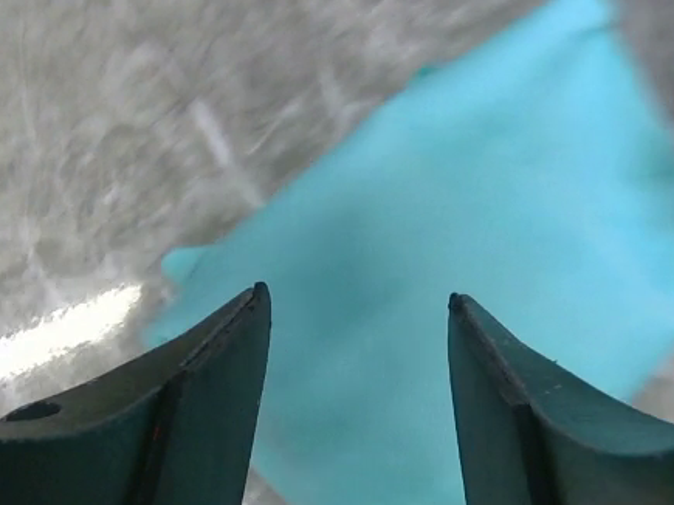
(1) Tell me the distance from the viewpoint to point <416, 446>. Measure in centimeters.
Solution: 26.0 cm
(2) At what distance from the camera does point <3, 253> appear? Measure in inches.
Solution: 10.0 in
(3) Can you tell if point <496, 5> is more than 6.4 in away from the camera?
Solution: yep
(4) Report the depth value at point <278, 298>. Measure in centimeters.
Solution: 23.8 cm
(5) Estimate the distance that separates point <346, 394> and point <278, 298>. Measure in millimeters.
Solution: 51 mm
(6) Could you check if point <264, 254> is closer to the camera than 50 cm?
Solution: yep
